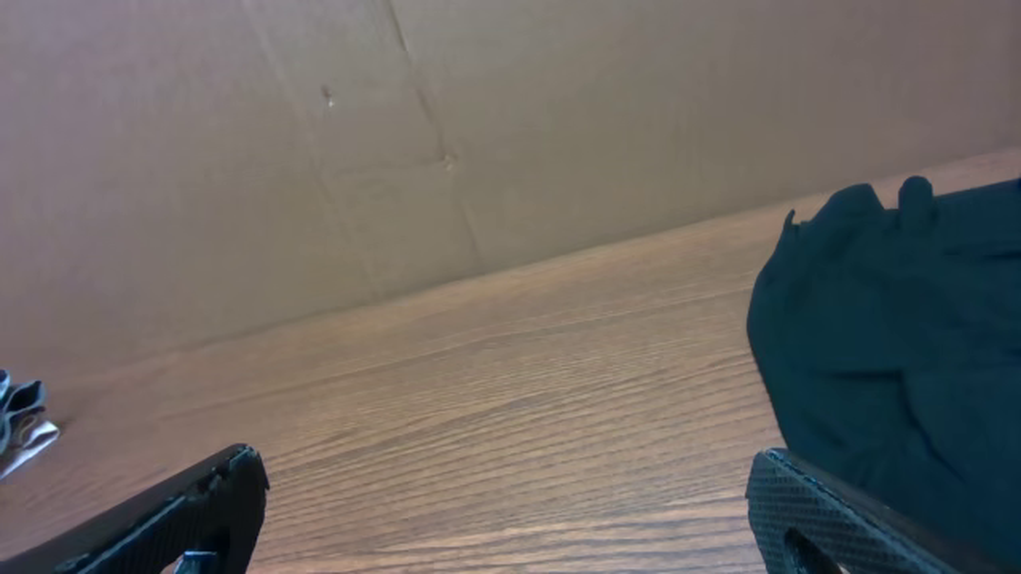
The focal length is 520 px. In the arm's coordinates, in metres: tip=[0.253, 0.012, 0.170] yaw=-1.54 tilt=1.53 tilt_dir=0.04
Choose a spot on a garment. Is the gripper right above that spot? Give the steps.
Garment: pixel (884, 316)
Spot straight below the gripper: below the image
Gap right in the image ≈ 0.228 m
Gap up in the image ≈ 0.253 m
Image right, in the arm's axes = (cos(yaw), sin(yaw)) = (cos(-1.54), sin(-1.54)) = (0.031, -1.000)
Image up, in the arm's axes = (-sin(yaw), cos(yaw)) = (1.000, 0.031)
Move = gap right × image right + gap up × image up = 0.228 × (0.031, -1.000) + 0.253 × (1.000, 0.031) = (0.260, -0.220) m
New position = tip + move = (0.253, 0.012) + (0.260, -0.220) = (0.513, -0.208) m
Length of the move = √(0.260² + (-0.220)²) = 0.341 m
Lined up (within 0.02 m)? 0.341 ≥ 0.02, so no
